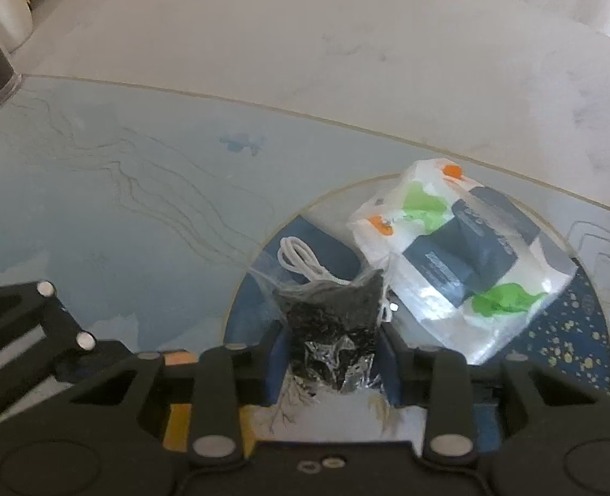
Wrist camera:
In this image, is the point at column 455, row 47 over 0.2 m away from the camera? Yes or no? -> Yes.
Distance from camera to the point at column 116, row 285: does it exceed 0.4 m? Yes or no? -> No.
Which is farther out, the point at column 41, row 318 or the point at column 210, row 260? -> The point at column 210, row 260.
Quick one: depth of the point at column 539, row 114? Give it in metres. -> 0.287 m.
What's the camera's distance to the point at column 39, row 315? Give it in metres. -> 0.133 m.
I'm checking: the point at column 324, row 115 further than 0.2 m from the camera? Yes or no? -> Yes.
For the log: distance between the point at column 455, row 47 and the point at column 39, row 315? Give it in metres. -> 0.382 m.
